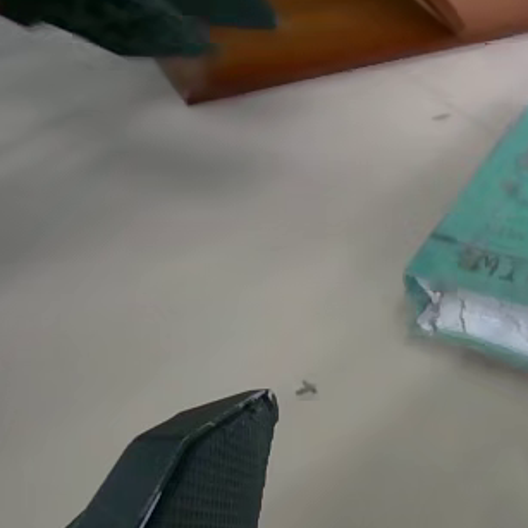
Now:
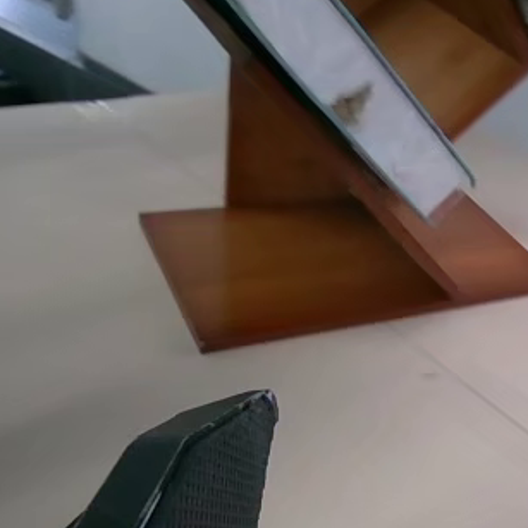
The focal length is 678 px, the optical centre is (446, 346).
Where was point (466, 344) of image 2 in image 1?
[479, 84]
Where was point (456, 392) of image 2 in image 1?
[473, 133]
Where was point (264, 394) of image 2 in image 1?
on the gripper
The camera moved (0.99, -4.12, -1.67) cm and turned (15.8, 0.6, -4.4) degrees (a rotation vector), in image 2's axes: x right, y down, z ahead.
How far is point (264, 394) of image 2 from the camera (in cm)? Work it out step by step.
Match in image 1: it moves with the camera, so can't triangulate
Depth by eye ≈ 9.9 cm
